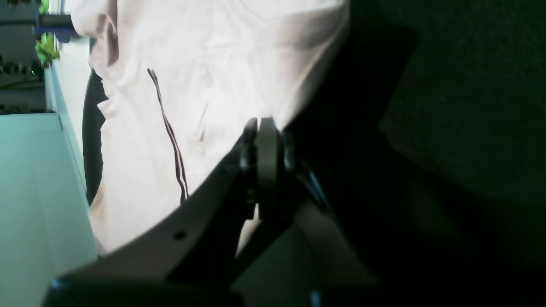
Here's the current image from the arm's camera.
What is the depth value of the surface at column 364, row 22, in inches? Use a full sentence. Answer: The surface at column 364, row 22 has a depth from the camera of 4.1 inches.
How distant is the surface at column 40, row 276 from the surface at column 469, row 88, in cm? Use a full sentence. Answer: A straight line from the surface at column 469, row 88 to the surface at column 40, row 276 would be 90.7 centimeters long.
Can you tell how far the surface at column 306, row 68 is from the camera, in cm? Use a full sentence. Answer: Measured from the camera, the surface at column 306, row 68 is 10.2 centimeters away.
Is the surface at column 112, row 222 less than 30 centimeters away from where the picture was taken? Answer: no
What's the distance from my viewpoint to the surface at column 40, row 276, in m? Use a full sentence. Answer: In camera coordinates, the surface at column 40, row 276 has a depth of 0.591 meters.
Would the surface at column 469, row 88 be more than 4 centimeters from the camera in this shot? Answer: yes
